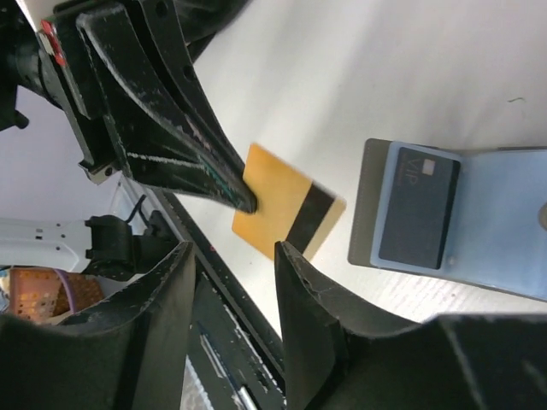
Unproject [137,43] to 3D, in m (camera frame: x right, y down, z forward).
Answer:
(-0.065, -0.077, 0.168)

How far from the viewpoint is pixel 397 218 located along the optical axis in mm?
287

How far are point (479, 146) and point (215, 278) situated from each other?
35.6 cm

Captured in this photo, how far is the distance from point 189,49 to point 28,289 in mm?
640

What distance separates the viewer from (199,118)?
191 mm

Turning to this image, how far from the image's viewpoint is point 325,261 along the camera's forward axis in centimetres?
39.0

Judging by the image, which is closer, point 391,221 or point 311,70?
point 391,221

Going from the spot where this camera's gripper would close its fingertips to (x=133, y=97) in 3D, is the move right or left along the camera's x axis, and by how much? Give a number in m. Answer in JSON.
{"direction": "left", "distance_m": 0.051}

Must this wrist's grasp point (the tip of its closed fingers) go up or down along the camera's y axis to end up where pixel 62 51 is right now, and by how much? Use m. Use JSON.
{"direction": "up", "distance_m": 0.085}

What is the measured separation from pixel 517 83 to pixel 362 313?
11.29 inches

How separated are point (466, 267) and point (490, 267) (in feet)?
0.05

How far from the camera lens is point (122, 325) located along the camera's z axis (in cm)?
6.4

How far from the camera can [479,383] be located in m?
0.03

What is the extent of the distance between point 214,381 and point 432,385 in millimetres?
506

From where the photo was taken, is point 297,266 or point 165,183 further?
point 165,183

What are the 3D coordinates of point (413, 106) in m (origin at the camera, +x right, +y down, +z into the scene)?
(0.124, -0.088, 0.343)

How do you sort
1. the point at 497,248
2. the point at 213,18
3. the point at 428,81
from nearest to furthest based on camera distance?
the point at 497,248, the point at 428,81, the point at 213,18

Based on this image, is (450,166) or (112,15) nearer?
(112,15)

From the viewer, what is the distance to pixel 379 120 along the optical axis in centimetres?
36.6

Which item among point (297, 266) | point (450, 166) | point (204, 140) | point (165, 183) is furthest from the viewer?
point (450, 166)

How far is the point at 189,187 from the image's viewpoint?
0.22 metres

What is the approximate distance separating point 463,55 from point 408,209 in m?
0.14

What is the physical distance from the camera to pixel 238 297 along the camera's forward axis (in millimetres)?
478

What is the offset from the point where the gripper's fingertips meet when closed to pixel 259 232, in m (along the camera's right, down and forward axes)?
(0.008, -0.001, 0.070)

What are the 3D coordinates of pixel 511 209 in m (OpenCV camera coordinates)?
(0.160, 0.003, 0.265)

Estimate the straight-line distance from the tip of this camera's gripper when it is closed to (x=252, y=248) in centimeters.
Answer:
32.8

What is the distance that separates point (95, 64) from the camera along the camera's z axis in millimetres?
165
